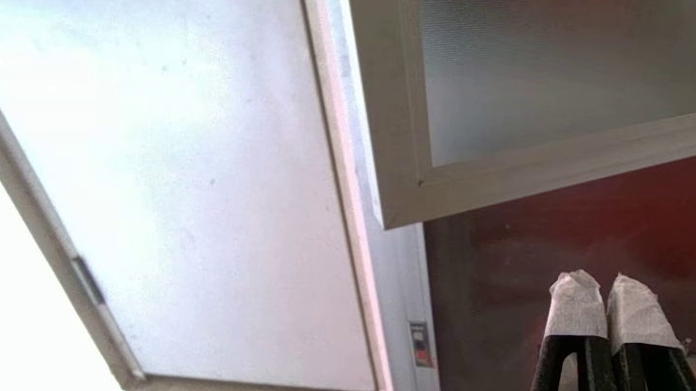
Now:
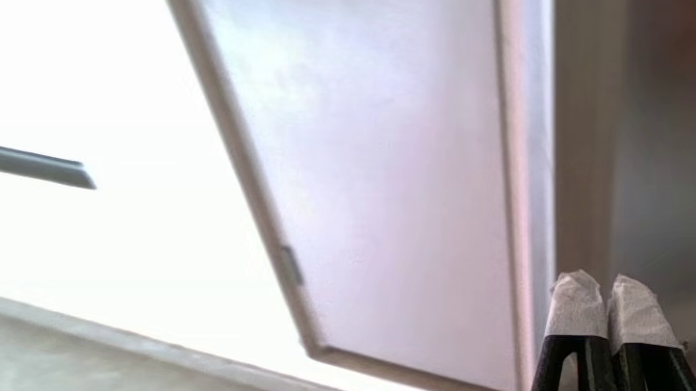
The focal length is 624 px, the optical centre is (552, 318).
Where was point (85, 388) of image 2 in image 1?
out of view
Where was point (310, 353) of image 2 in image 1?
[125, 386]
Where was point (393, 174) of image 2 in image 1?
[197, 152]
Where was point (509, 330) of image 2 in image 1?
[357, 319]
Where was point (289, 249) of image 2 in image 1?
[80, 260]
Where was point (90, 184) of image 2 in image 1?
out of view
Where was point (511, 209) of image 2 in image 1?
[339, 177]
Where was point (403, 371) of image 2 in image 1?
[242, 388]
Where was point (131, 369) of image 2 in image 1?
out of view
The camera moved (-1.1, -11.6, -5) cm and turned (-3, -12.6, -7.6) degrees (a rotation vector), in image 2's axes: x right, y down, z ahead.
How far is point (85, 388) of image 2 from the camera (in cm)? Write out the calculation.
In image 1: out of view, so can't triangulate
Depth ~ 166.4 cm
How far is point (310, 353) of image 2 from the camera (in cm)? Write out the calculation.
In image 1: (125, 386)
Lens distortion: small
Without the rotation = (125, 386) rotated by (3, 12.6, 7.6) degrees = (301, 305)
Parallax in y = 305 - 353 = -48 px
Pixels from centre = 305 - 318 = -13 px
Depth = (focal length * move down - pixels from centre * move ahead) / parallax = (624 * (-11.6) - (-13) * (-5)) / (-48) = (-7238.4 - 65) / (-48) = -7303.4 / (-48) = 152.2 cm
